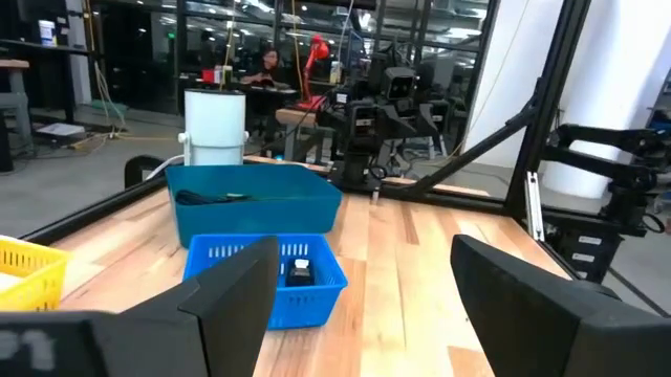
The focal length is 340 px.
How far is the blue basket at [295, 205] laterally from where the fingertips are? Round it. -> left: 8 cm
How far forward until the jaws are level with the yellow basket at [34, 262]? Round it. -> 18 cm
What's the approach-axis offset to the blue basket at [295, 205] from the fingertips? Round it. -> 38 cm
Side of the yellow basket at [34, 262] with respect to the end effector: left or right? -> left
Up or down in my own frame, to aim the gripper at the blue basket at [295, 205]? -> down
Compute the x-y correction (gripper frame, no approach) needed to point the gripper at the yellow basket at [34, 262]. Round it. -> left: 30 cm / down: 12 cm
